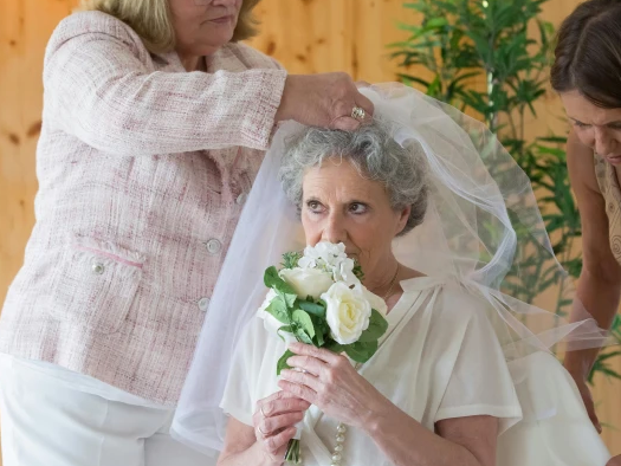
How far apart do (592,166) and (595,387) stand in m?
2.18

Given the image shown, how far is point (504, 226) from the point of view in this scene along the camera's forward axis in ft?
6.82

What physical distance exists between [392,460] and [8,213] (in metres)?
2.81

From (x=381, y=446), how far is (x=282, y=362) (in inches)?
9.1

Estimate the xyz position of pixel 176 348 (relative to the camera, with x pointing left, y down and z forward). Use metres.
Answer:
(0.29, 0.25, 2.22)

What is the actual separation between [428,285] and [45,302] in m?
0.80

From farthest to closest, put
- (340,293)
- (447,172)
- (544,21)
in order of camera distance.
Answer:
(544,21) → (447,172) → (340,293)

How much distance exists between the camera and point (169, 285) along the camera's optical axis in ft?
7.26

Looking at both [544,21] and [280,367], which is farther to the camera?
[544,21]

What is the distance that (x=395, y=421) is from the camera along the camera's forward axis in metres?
1.80

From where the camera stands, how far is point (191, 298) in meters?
2.23

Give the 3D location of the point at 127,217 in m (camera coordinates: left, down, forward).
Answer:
(0.39, -0.03, 2.19)

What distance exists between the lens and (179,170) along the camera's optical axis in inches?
87.6

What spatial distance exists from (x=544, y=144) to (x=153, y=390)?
2.55 m

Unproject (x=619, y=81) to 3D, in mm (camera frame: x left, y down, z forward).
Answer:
(-594, -293, 1945)

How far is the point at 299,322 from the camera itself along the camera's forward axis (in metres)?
1.76

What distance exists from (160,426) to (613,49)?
1.25 metres

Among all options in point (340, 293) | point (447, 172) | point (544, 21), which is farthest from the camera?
point (544, 21)

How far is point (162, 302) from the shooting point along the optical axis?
7.24 ft

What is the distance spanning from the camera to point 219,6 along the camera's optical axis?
2.33 m

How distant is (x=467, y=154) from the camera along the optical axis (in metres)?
2.10

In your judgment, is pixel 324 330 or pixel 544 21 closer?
pixel 324 330

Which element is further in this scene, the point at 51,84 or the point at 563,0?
the point at 563,0
